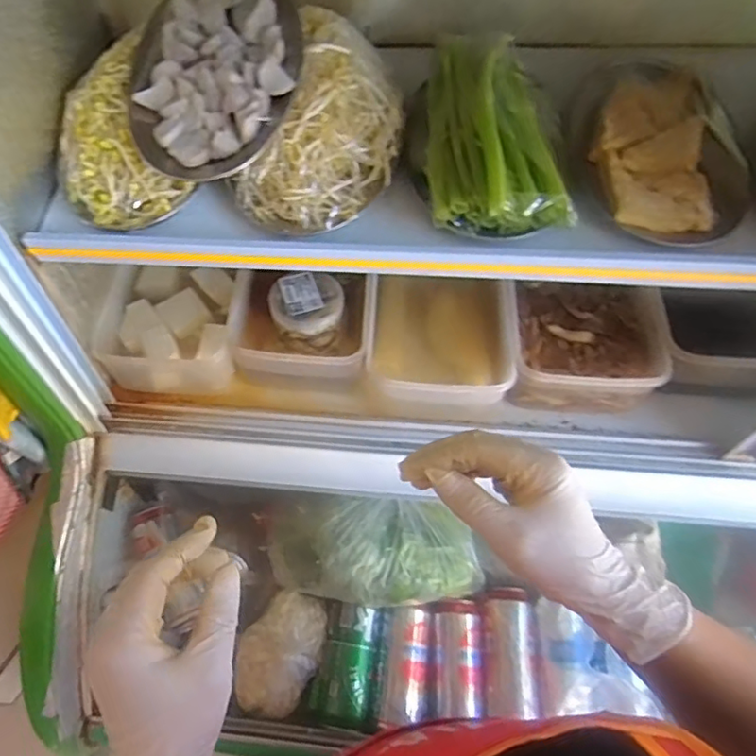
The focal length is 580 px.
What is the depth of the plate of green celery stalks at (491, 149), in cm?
55.0
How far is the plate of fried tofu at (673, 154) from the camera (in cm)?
55.3
